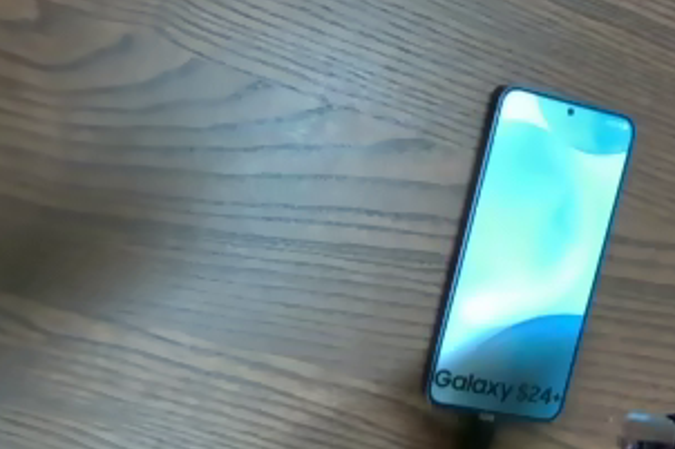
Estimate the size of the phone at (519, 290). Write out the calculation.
True span ~ 15.5 cm
Opposite edges: (489, 411), (568, 102)
Span in pixels = sqrt((568 - 489)**2 + (411 - 102)**2) = 319 px
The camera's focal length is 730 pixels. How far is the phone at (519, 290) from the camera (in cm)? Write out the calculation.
Depth = focal length * true span / span in pixels = 730 * 15.5 / 319 = 35.5 cm
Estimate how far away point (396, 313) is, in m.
0.35
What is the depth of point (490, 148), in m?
0.34
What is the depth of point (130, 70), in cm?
31.3
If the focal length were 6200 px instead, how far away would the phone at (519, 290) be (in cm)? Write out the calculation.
Depth = focal length * true span / span in pixels = 6200 * 15.5 / 319 = 301.3 cm
